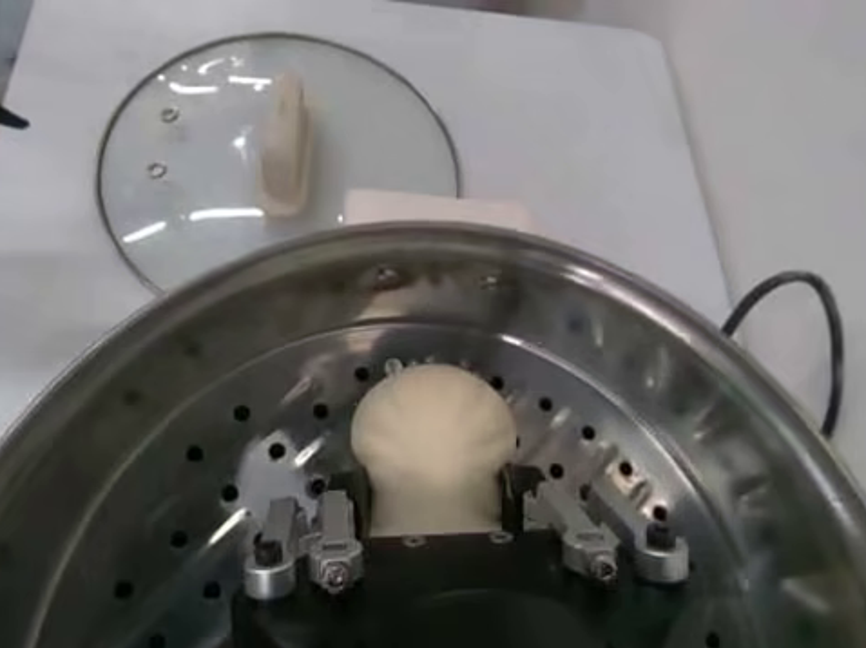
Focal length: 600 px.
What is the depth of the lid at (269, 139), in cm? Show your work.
Actual size ~ 27.0 cm
Edges: (98, 196), (415, 92)
Apparent size = sqrt((415 - 98)**2 + (196 - 92)**2) = 334 px
Depth = focal length * actual size / apparent size = 600 * 27.0 / 334 = 48.5 cm
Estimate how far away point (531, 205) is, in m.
0.494
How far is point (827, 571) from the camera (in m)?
0.200
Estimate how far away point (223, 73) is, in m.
0.493
